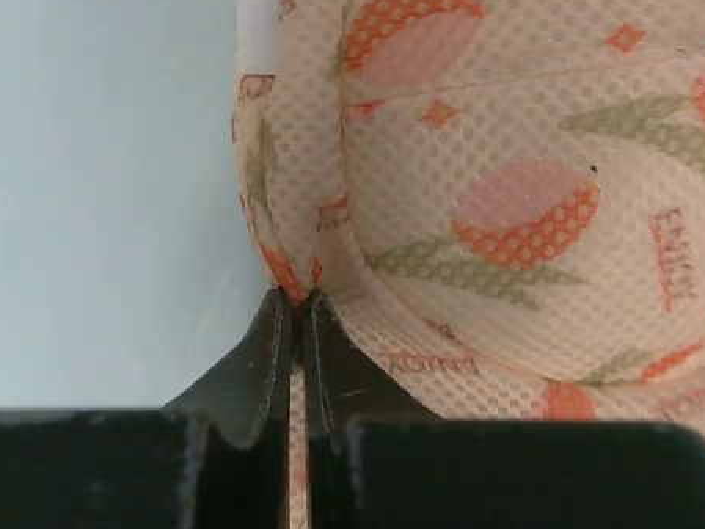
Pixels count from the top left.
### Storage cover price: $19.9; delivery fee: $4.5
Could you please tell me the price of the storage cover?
The storage cover costs $19.9.

### Report the depth value at the point at (468, 135). Answer in cm. No need to be exact.
14 cm

### Using depth, how far is the point at (468, 135) from the point located at (548, 138) (cm)? No need to be exact.
2 cm

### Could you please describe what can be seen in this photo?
A dark two-fingered gripper is pinching the edge of a soft, cream-coloured item with a dotted texture. The item is printed with orange, pink and green flower-like designs and some lettering. A plain pale bluish-grey surface fills the left side.

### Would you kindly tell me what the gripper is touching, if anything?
The edge of a soft patterned item

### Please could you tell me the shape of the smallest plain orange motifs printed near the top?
Diamond-shaped

### Which is closest to the camera between the point located at (548, 138) and the point at (379, 518)?
the point at (379, 518)

